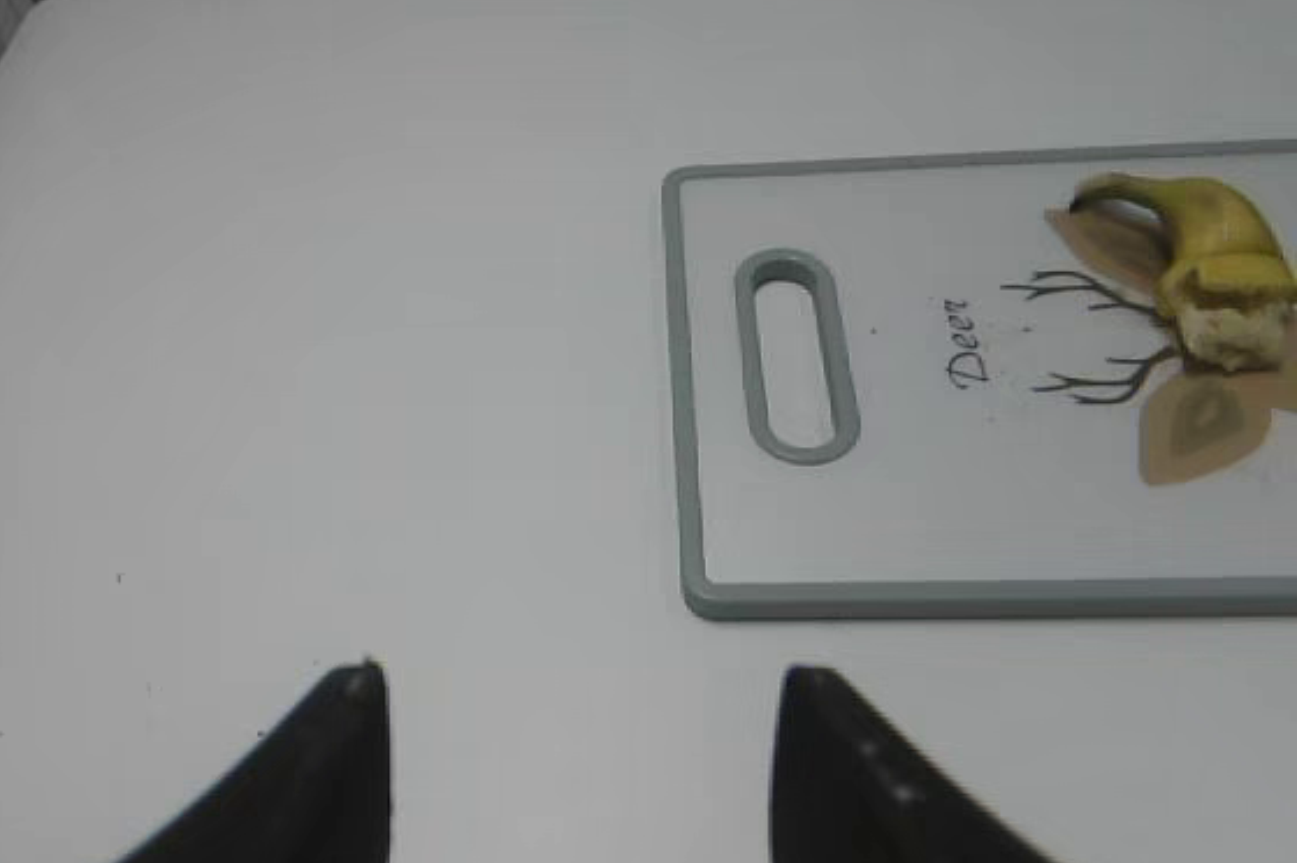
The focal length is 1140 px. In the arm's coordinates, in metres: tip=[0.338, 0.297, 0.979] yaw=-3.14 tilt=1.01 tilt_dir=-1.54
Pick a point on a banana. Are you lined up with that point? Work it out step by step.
Banana: pixel (1205, 260)
Where the gripper would land if it went straight down: below the picture
Offset right in the picture ≈ 0.225 m
Offset up in the picture ≈ 0.269 m
Picture right, in the arm's axes = (cos(yaw), sin(yaw)) = (cos(-3.14), sin(-3.14)) = (-1.000, -0.002)
Picture up, in the arm's axes = (-sin(yaw), cos(yaw)) = (0.002, -1.000)
Move = offset right × picture right + offset up × picture up = 0.225 × (-1.000, -0.002) + 0.269 × (0.002, -1.000) = (-0.224, -0.269) m
New position = tip + move = (0.338, 0.297) + (-0.224, -0.269) = (0.114, 0.028) m
Distance to move = √((-0.224)² + (-0.269)²) = 0.350 m
Lined up (within 0.02 m)? 0.350 ≥ 0.02, so no
